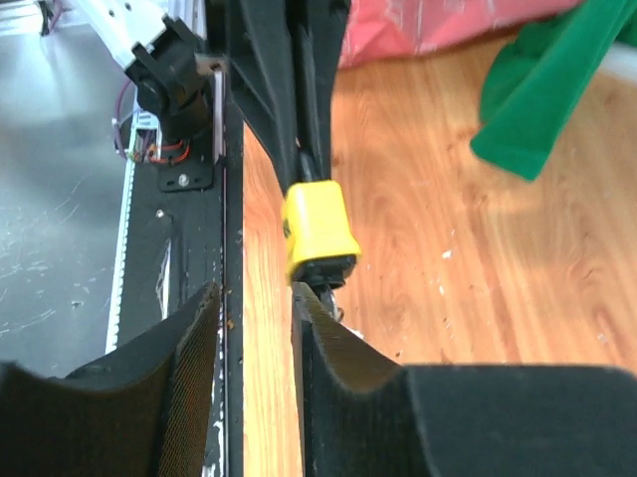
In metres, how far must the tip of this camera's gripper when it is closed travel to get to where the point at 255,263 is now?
0.338

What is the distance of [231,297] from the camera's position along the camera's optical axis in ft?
1.534

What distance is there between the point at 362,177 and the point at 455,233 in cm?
12.4

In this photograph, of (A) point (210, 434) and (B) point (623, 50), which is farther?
(B) point (623, 50)

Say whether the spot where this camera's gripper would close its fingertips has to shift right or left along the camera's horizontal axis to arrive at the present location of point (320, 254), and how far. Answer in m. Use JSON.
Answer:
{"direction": "right", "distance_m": 0.022}

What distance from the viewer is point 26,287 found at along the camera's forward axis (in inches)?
18.52

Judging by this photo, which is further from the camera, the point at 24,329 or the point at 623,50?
the point at 623,50

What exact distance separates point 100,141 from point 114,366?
574 mm

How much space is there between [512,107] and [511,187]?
187mm

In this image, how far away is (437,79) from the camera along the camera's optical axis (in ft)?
1.920

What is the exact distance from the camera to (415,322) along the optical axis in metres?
0.449

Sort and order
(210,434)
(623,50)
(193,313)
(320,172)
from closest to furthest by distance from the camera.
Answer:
(193,313), (320,172), (210,434), (623,50)

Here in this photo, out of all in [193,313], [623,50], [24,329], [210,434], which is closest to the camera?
[193,313]

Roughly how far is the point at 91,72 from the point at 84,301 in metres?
0.370

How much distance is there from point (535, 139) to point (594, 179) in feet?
0.729

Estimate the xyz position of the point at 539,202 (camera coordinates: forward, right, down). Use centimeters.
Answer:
(50.3, 24.5, -4.0)

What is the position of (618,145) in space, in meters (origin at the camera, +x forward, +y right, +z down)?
(0.531, 0.346, -0.108)

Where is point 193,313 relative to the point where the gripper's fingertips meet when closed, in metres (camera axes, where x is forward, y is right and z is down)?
(-0.026, -0.015, 0.003)

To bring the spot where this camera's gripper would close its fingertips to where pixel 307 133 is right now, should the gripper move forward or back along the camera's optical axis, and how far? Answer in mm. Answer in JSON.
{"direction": "forward", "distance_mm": 44}

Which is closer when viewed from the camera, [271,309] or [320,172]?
[320,172]

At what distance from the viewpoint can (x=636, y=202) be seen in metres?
0.499

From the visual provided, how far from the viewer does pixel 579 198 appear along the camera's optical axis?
504 millimetres

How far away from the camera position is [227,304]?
0.464 meters

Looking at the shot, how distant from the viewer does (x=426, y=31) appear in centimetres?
55.2

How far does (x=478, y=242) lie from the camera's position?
484 mm

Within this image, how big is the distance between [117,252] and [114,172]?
0.389 feet

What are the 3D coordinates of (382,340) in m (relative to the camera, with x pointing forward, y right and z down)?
(0.442, 0.064, 0.103)
